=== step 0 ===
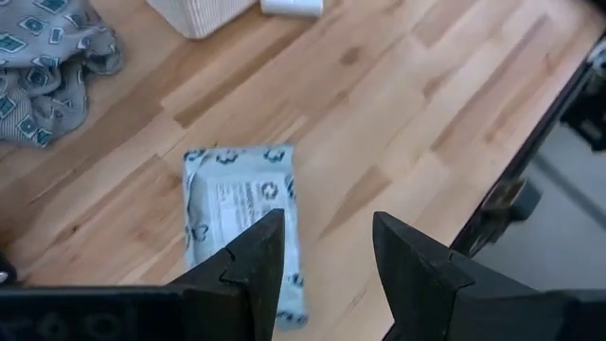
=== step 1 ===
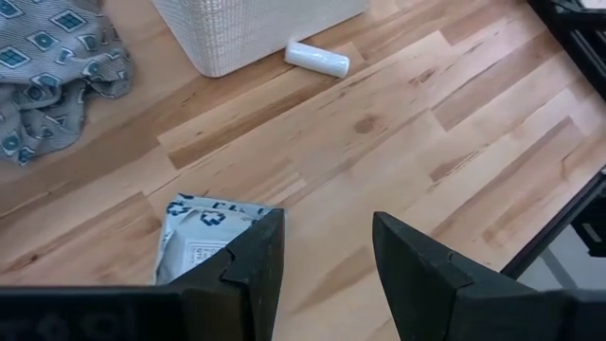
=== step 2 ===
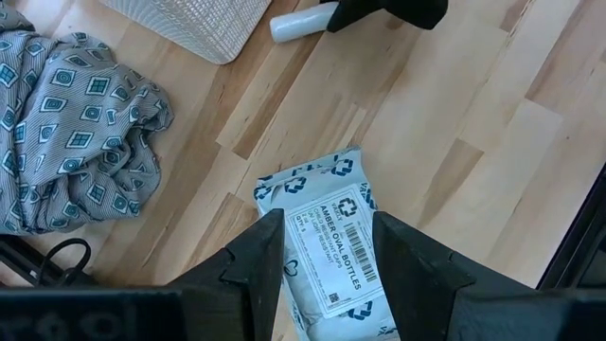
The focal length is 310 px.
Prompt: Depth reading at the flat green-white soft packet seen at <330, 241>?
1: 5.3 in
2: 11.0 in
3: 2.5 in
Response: 2

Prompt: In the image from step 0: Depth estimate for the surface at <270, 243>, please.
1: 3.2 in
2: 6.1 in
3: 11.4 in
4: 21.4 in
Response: 1

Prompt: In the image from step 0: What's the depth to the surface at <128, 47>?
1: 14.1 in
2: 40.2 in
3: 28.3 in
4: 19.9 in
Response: 1

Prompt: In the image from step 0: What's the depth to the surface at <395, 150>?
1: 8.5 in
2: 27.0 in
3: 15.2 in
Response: 3

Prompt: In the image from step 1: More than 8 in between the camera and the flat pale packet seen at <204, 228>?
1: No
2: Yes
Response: 2

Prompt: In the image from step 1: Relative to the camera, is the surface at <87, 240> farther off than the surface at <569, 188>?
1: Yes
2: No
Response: 2

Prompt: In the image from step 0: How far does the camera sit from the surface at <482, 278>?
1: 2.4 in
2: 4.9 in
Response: 1

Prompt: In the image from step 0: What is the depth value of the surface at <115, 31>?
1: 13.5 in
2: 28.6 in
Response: 1

